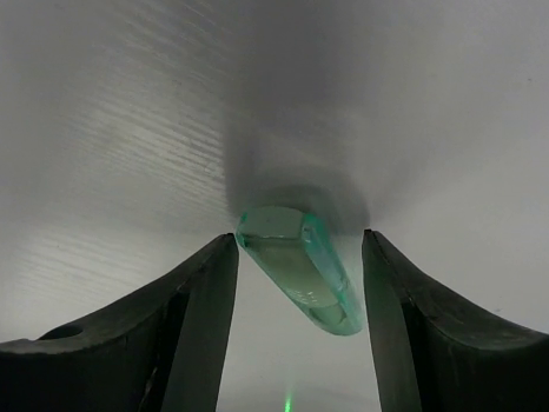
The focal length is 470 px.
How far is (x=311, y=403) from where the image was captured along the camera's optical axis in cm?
35.7

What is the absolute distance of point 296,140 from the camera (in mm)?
127

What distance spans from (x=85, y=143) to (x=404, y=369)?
103 mm

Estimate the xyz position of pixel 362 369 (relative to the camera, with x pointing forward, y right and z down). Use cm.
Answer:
(28.5, 5.4, 9.9)

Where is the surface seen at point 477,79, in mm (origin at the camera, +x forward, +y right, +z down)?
(106, 49, -30)

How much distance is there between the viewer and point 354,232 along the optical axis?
163 millimetres

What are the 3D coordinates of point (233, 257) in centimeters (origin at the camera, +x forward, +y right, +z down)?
(14.2, -1.2, 1.5)

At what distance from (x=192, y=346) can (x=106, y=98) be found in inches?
2.57

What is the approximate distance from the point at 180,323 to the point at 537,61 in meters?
0.10

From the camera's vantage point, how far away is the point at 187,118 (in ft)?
0.40

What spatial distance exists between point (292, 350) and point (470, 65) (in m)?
0.20

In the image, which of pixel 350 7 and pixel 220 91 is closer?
pixel 350 7

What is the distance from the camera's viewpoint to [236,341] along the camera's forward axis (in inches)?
10.00

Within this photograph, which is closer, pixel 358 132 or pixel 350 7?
pixel 350 7

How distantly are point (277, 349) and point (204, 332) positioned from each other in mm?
165

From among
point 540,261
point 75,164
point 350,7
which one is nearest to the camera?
point 350,7

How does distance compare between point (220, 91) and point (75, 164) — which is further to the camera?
point (75, 164)

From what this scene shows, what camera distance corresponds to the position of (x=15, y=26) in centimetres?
10.4

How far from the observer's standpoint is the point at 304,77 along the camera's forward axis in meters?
0.11

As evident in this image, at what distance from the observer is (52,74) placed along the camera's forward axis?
11.4cm

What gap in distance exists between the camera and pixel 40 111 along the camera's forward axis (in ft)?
0.41

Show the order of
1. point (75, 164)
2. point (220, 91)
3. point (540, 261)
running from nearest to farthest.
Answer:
point (220, 91)
point (75, 164)
point (540, 261)

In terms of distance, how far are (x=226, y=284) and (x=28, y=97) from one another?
70 mm
